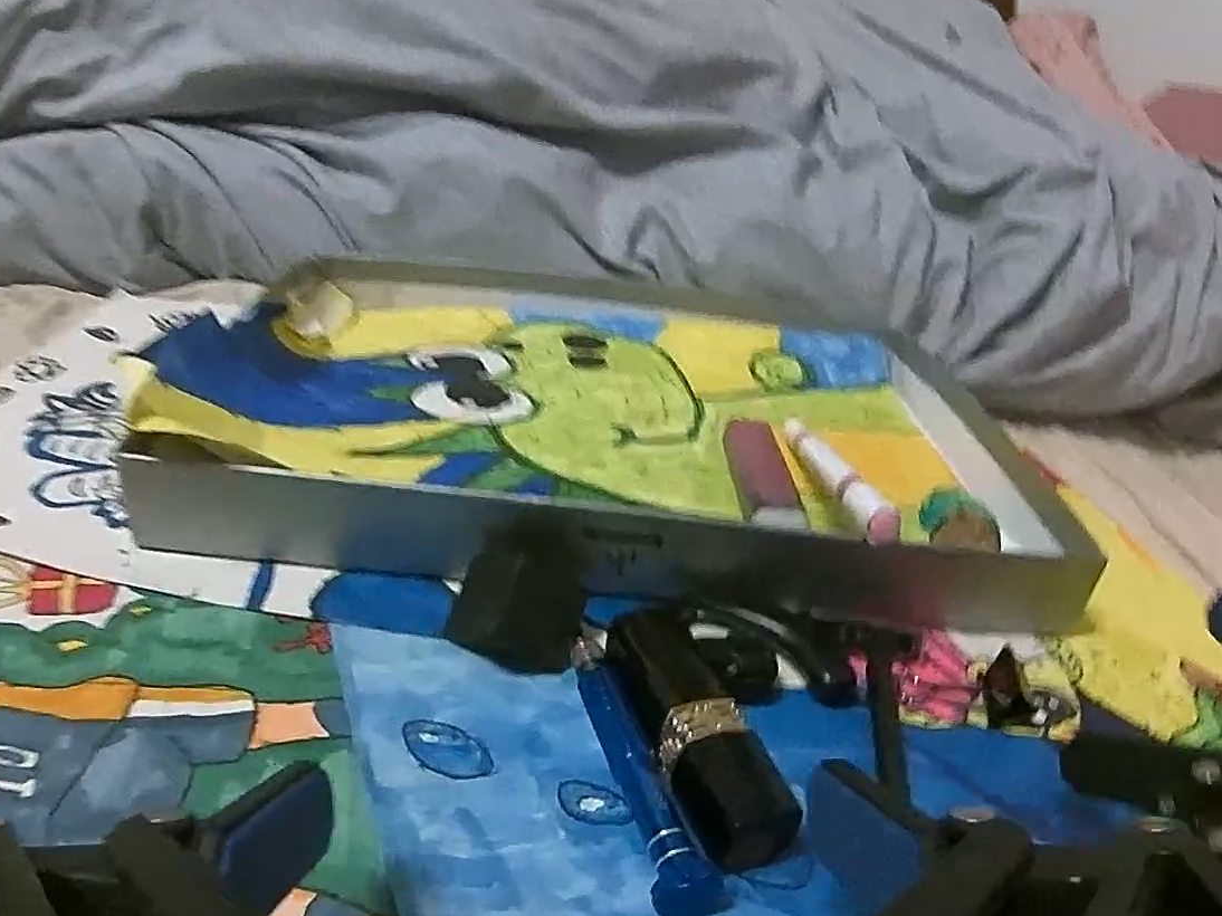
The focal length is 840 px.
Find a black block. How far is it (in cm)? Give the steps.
Location: (516, 606)
Edges: (465, 575), (583, 616)
Size in the image = √((583 − 465)² + (616 − 575)²) = 125 px
Actual size ≈ 3.7 cm
Distance = focal length × actual size ÷ size in the image = 840 × 3.7 ÷ 125 = 24.9 cm
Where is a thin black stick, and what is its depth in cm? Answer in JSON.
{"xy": [886, 718], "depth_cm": 22.2}
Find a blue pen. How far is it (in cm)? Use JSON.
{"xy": [654, 795], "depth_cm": 19.3}
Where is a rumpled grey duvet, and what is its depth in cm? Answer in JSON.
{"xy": [564, 80], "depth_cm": 45.7}
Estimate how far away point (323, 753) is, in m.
0.202
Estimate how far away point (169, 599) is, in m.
0.242
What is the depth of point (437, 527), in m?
0.255
